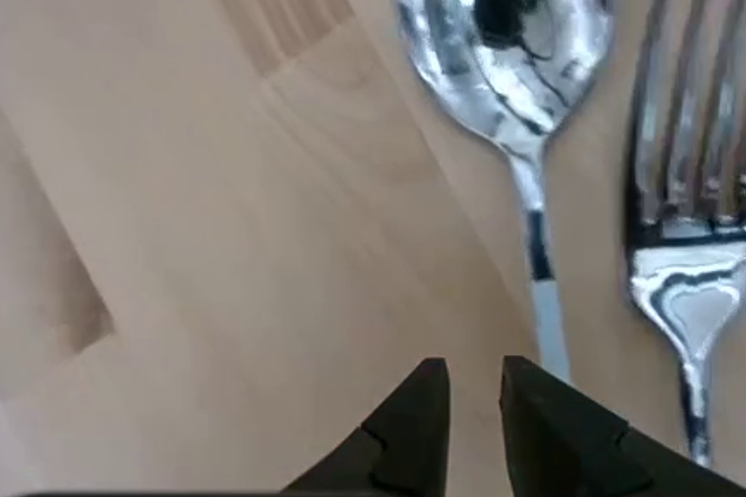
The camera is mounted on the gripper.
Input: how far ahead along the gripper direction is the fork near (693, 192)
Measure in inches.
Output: 0.5 inches
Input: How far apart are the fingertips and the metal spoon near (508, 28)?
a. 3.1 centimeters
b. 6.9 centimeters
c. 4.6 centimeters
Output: b
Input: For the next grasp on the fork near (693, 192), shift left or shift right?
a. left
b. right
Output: b
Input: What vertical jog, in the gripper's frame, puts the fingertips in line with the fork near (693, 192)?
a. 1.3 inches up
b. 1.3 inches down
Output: a
